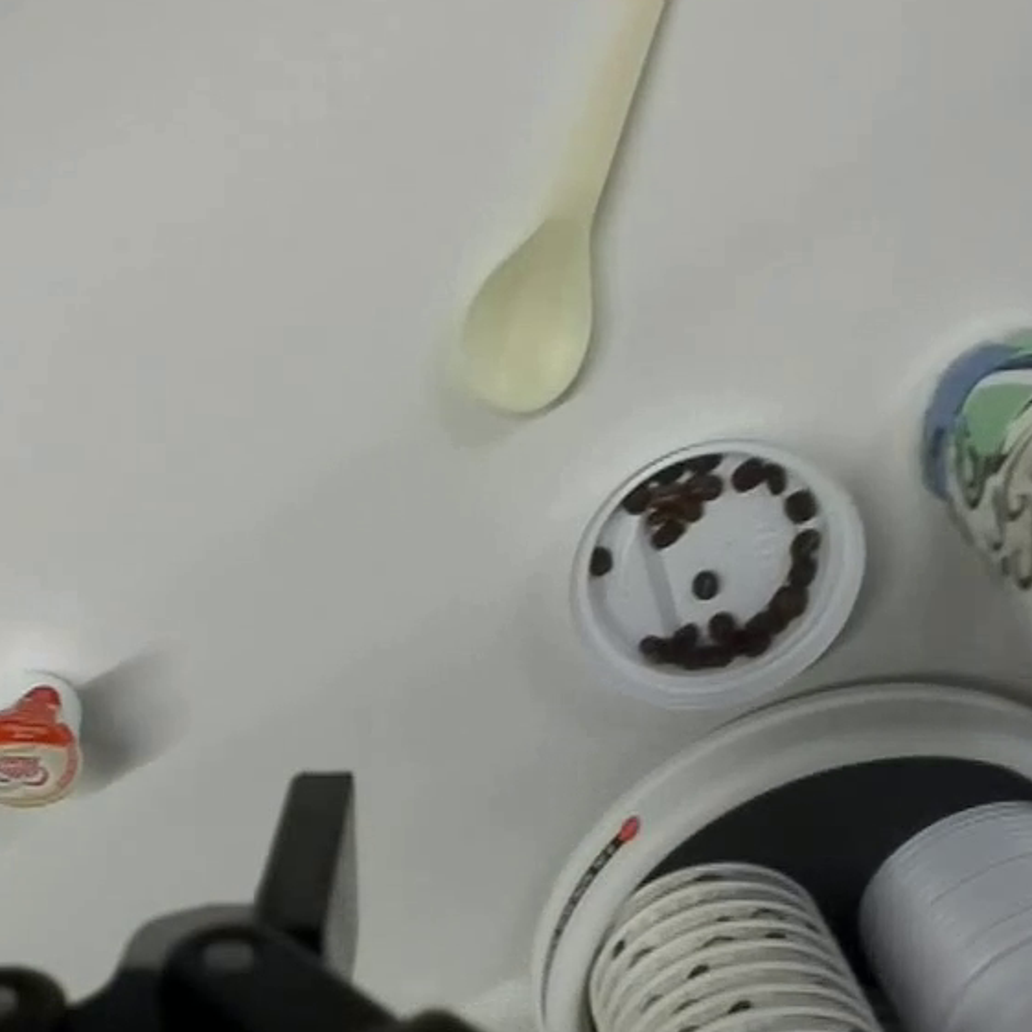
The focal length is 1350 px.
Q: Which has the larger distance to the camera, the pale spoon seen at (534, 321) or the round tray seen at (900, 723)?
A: The round tray
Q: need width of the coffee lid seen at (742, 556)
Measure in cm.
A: Roughly 8.8 cm
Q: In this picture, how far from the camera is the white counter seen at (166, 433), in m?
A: Roughly 0.380 m
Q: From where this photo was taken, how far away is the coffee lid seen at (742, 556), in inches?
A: Roughly 16.7 in
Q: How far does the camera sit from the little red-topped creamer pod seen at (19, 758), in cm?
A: Roughly 39.2 cm
